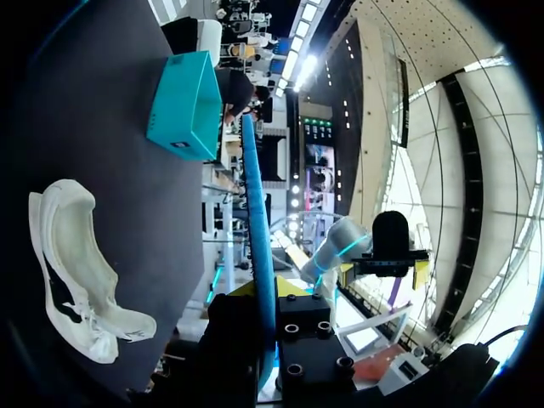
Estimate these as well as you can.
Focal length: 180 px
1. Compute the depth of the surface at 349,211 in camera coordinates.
5.99 m
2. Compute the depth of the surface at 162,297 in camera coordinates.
0.46 m
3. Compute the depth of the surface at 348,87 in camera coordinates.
5.27 m
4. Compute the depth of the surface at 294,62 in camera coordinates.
4.95 m
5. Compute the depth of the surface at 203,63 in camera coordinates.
0.36 m
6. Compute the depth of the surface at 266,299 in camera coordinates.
0.07 m
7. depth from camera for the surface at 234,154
2.34 m
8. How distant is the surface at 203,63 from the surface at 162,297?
0.73 m
